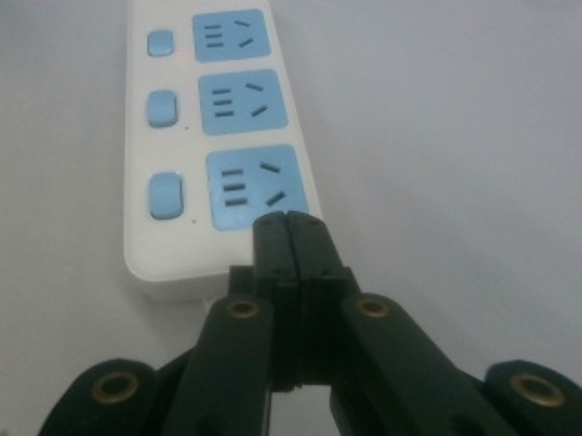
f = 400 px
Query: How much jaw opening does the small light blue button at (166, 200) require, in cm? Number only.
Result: 1.1
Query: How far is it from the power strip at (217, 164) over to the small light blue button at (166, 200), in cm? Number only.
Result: 2.4
